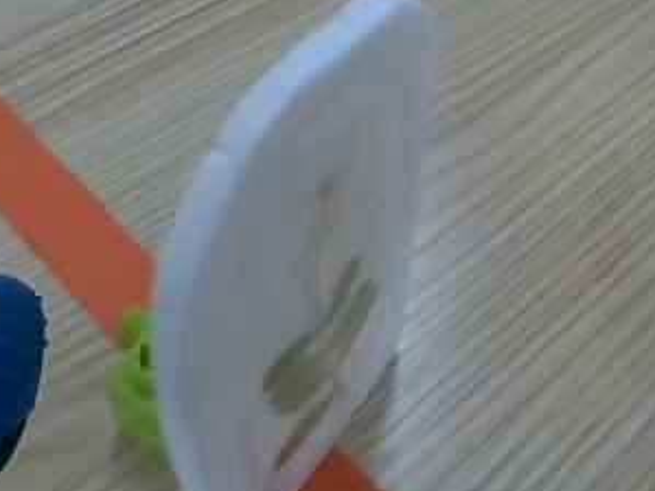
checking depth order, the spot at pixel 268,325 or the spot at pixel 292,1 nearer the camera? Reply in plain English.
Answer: Going with the spot at pixel 268,325.
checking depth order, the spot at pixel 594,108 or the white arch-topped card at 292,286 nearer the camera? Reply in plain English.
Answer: Going with the white arch-topped card at 292,286.
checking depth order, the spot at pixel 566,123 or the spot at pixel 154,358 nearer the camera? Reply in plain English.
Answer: Going with the spot at pixel 154,358.
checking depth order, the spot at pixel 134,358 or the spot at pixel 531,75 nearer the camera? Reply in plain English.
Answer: Going with the spot at pixel 134,358.
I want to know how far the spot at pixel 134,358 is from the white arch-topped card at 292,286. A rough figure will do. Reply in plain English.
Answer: roughly 60 mm
